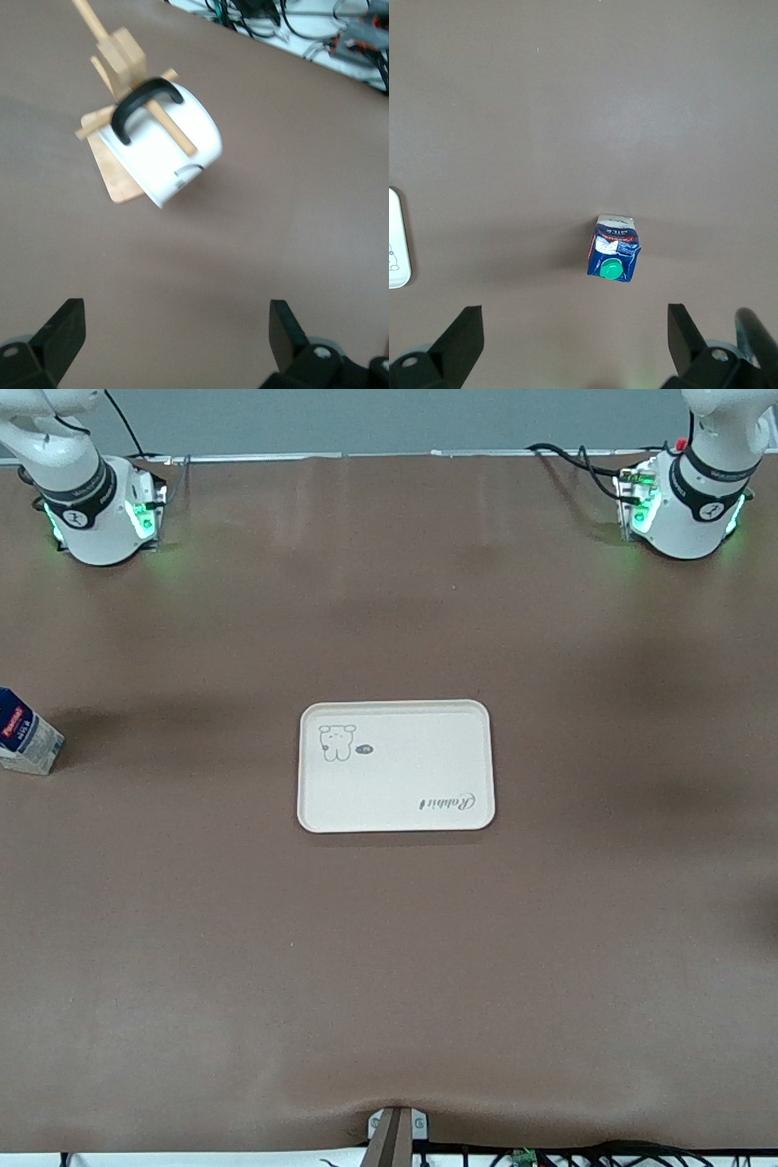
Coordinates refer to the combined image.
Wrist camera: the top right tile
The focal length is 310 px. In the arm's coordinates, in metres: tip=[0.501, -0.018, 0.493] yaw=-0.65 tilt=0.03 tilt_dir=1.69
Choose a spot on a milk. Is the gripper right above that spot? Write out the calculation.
Milk: pixel (616, 258)
Spot straight below the gripper: (593, 202)
Offset right in the image ≈ 0.035 m
Offset up in the image ≈ -0.060 m
Image right, in the arm's axes = (cos(yaw), sin(yaw)) = (cos(-0.65), sin(-0.65)) = (0.796, -0.605)
Image up, in the arm's axes = (-sin(yaw), cos(yaw)) = (0.605, 0.796)
Move = offset right × image right + offset up × image up = 0.035 × (0.796, -0.605) + (-0.060) × (0.605, 0.796) = (-0.008, -0.069) m
Target = tip + move = (0.501, -0.018) + (-0.008, -0.069) = (0.493, -0.087) m
Distance to move = √((-0.008)² + (-0.069)²) = 0.069 m
Lined up (within 0.02 m)? 0.069 ≥ 0.02, so no
